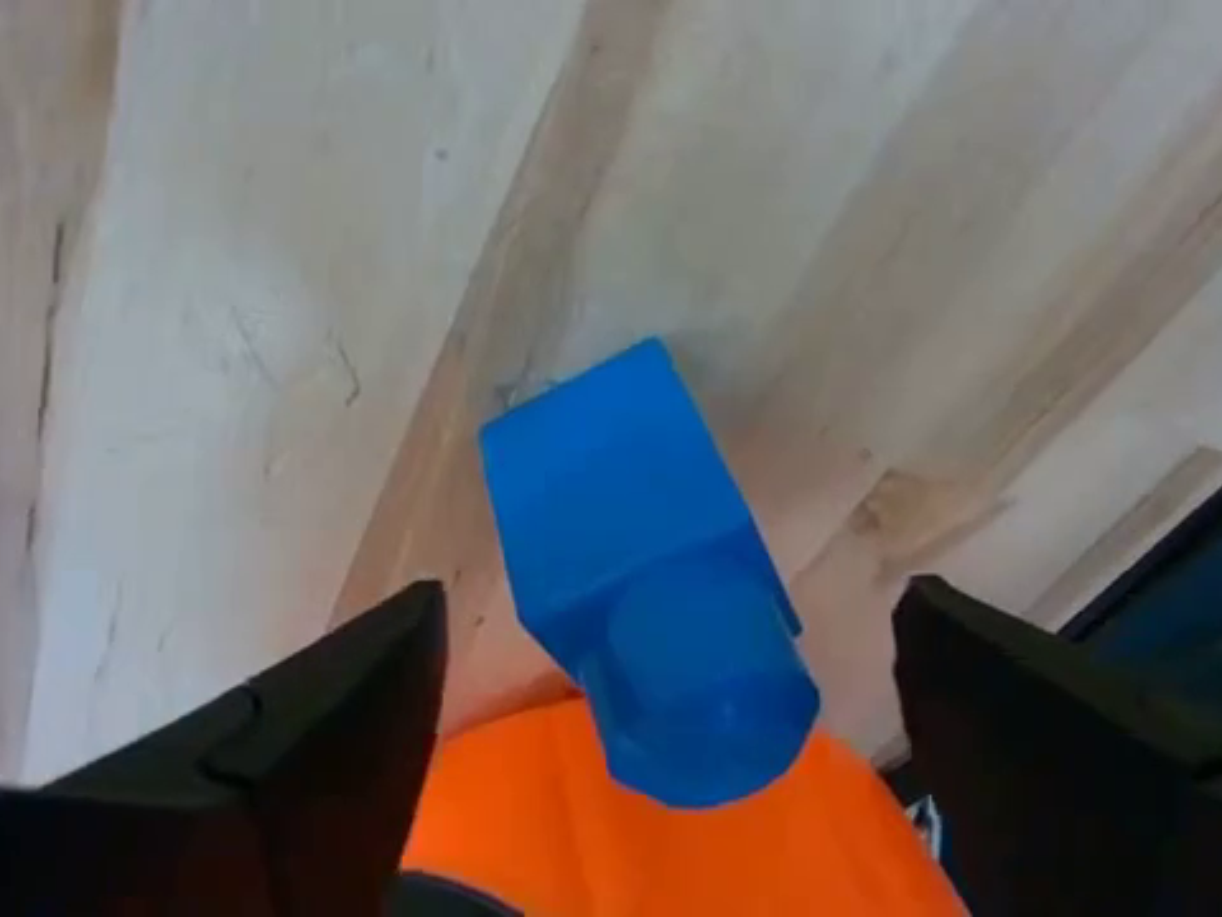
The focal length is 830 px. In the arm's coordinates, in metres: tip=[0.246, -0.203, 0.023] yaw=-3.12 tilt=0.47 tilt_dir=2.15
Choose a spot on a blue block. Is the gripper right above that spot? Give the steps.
Blue block: pixel (637, 587)
Spot straight below the gripper: (668, 610)
Gap right in the image ≈ -0.006 m
Gap up in the image ≈ 0.012 m
Image right, in the arm's axes = (cos(yaw), sin(yaw)) = (cos(-3.12), sin(-3.12)) = (-1.000, -0.022)
Image up, in the arm's axes = (-sin(yaw), cos(yaw)) = (0.022, -1.000)
Move = gap right * image right + gap up * image up = -0.006 * (-1.000, -0.022) + 0.012 * (0.022, -1.000) = (0.006, -0.012) m
Target = tip + move = (0.246, -0.203) + (0.006, -0.012) = (0.252, -0.215) m
Distance to move = sqrt(0.006^2 + (-0.012)^2) = 0.013 m
Lined up (within 0.02 m)? 0.013 < 0.02, so yes
